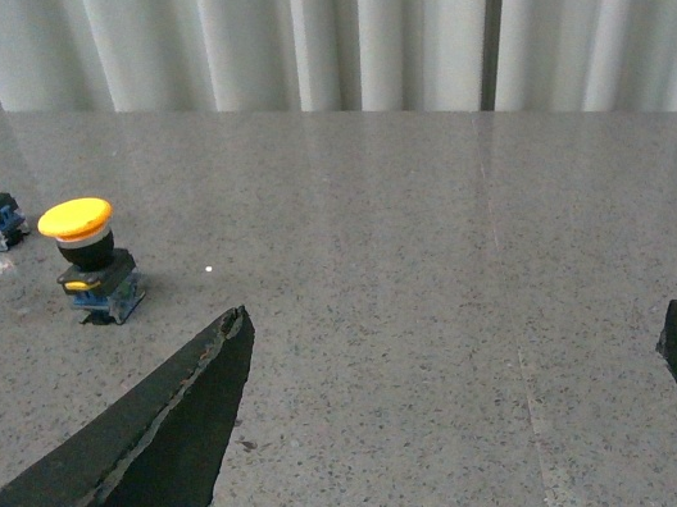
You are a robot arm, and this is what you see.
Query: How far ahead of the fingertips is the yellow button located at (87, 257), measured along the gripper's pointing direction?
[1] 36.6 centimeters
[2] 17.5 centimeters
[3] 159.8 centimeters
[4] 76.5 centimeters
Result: [2]
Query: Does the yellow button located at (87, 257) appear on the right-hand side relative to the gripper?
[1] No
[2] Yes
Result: [1]
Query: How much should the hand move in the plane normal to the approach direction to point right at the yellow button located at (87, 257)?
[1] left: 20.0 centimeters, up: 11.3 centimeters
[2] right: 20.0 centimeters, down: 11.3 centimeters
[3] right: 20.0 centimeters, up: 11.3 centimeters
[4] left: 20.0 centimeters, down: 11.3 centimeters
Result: [4]
